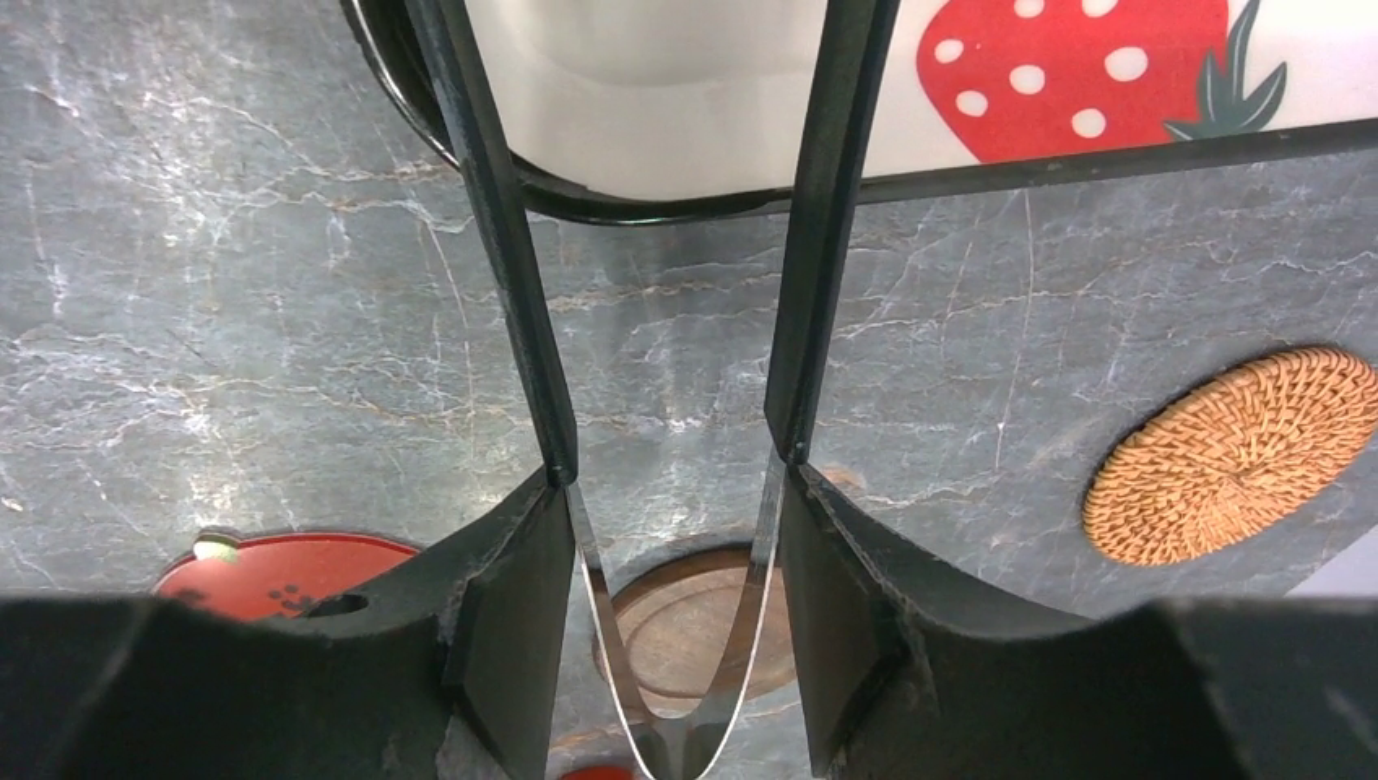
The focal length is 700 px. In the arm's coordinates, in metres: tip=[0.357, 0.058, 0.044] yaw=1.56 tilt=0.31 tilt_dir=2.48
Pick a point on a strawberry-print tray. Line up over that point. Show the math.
Strawberry-print tray: at (1040, 90)
Spot straight below the gripper: (652, 376)
Error right in the picture: about 0.079 m
Error up in the picture: about 0.068 m
Picture right, in the arm's axes = (cos(yaw), sin(yaw)) = (cos(1.56), sin(1.56)) = (0.011, 1.000)
Picture up, in the arm's axes = (-sin(yaw), cos(yaw)) = (-1.000, 0.011)
Move = error right * picture right + error up * picture up = 0.079 * (0.011, 1.000) + 0.068 * (-1.000, 0.011) = (-0.067, 0.080) m
Target = tip + move = (0.357, 0.058) + (-0.067, 0.080) = (0.290, 0.138) m
Length of the move = sqrt((-0.067)^2 + 0.080^2) = 0.104 m
Lined up already (within 0.02 m)? 0.104 >= 0.02, so no
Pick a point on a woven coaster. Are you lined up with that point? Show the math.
Woven coaster: at (1242, 450)
Spot straight below the gripper: (652, 376)
Error right in the picture: about 0.194 m
Error up in the picture: about -0.049 m
Picture right, in the arm's axes = (cos(yaw), sin(yaw)) = (cos(1.56), sin(1.56)) = (0.011, 1.000)
Picture up, in the arm's axes = (-sin(yaw), cos(yaw)) = (-1.000, 0.011)
Move = error right * picture right + error up * picture up = 0.194 * (0.011, 1.000) + (-0.049) * (-1.000, 0.011) = (0.051, 0.193) m
Target = tip + move = (0.357, 0.058) + (0.051, 0.193) = (0.408, 0.251) m
Length of the move = sqrt(0.051^2 + 0.193^2) = 0.200 m
Lined up (within 0.02 m)? 0.200 >= 0.02, so no
